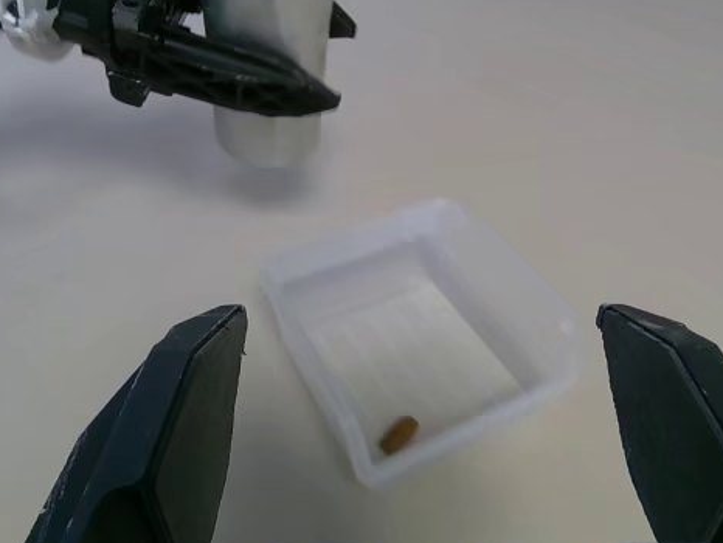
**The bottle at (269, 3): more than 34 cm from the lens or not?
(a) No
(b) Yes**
a

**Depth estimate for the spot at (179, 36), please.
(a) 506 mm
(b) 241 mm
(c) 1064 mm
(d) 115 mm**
b

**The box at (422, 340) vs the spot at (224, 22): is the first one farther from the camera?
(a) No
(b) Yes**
b

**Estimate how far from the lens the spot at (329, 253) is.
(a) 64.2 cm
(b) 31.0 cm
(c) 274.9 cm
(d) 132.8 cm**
b

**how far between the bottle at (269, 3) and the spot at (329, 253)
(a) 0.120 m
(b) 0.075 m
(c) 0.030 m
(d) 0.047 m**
a

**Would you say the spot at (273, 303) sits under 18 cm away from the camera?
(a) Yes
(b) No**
b

